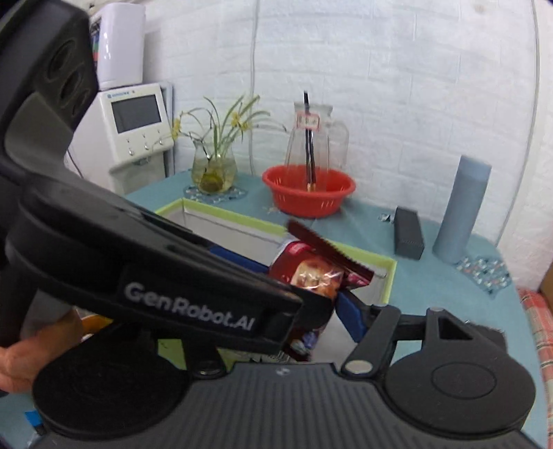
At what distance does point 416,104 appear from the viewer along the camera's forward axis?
17.38 inches

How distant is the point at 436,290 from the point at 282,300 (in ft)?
1.14

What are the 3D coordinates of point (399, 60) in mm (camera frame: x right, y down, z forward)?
(237, -350, 413)

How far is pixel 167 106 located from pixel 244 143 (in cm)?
31.1

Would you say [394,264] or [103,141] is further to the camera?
[103,141]

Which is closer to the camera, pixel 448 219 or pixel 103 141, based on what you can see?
pixel 448 219

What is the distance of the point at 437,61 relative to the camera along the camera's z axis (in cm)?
37.6

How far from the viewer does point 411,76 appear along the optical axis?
1.370 ft

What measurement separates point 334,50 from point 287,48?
0.371 feet

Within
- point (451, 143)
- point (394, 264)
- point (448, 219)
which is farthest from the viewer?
point (451, 143)

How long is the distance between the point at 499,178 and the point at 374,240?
34.4 cm

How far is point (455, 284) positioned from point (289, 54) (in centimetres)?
58.3

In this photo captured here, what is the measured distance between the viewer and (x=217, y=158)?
1.833ft

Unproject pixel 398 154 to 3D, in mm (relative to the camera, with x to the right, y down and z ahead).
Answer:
(247, -161, 508)

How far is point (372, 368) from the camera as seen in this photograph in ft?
0.18

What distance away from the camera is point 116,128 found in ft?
1.80

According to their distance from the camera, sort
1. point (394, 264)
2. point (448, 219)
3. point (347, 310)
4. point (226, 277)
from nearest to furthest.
1. point (226, 277)
2. point (347, 310)
3. point (394, 264)
4. point (448, 219)

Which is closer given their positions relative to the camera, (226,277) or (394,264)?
(226,277)

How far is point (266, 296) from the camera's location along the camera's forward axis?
70 millimetres

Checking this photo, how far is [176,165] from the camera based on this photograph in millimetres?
793

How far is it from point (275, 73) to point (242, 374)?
2.071ft

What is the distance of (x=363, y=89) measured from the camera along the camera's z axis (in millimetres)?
476

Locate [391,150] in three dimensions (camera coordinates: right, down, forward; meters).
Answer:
(0.231, -0.172, 0.510)
